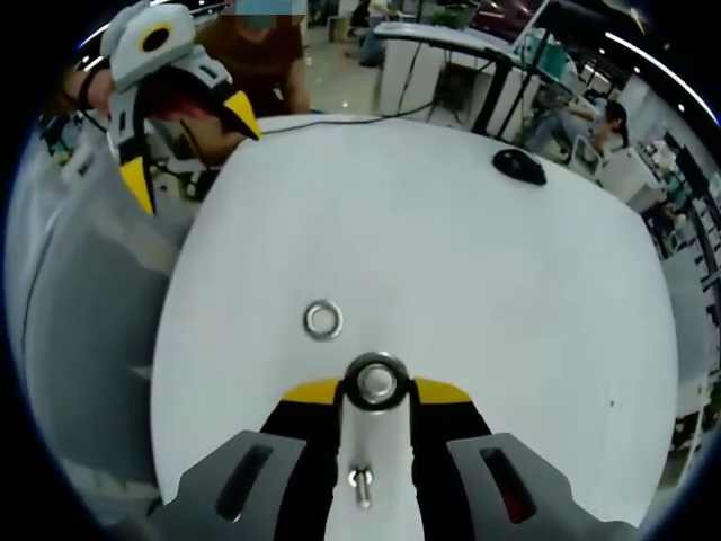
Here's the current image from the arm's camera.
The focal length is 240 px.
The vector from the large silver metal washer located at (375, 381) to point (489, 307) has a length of 15.0cm.
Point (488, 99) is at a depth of 46.6cm.
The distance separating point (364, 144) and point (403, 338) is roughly 27.4cm.
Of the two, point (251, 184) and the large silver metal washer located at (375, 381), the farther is point (251, 184).
